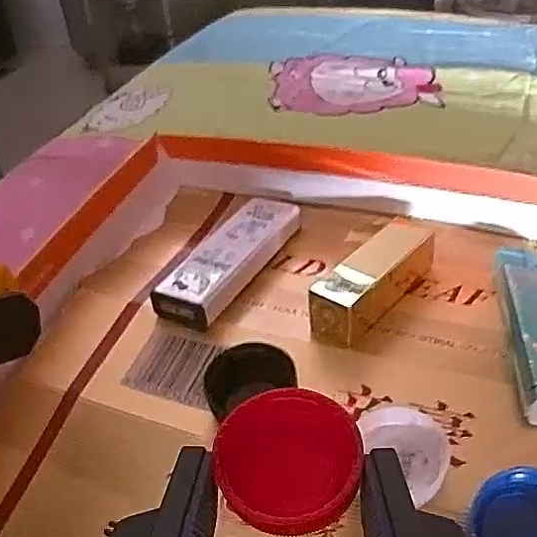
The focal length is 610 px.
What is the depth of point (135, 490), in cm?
18.2
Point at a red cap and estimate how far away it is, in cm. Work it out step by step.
Position in the image: (290, 453)
Edges: (288, 388), (288, 534)
Span in pixels = 534 − 388 = 146 px
Physical span ≈ 3.0 cm
Distance = focal length × physical span / span in pixels = 610 × 3.0 / 146 = 12.5 cm
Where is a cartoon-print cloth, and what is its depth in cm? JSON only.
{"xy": [532, 100], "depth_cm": 35.6}
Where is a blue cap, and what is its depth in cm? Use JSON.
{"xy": [521, 520], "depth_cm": 15.5}
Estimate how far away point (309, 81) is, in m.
0.40
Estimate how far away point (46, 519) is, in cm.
17.8
